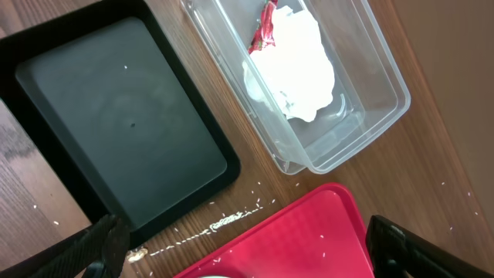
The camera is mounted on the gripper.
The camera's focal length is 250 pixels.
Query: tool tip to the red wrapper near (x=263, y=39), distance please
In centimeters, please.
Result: 32.0 centimeters
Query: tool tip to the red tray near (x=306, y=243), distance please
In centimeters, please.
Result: 35.1 centimeters
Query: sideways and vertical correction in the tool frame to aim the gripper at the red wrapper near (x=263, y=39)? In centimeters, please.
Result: 2.4 centimeters to the right and 4.3 centimeters up
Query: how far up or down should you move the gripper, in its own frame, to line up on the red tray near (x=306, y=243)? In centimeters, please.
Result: 25.8 centimeters down
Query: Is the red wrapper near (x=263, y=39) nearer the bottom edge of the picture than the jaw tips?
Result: no
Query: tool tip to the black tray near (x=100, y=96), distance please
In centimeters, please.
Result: 30.7 centimeters
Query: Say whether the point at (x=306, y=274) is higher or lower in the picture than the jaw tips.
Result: lower
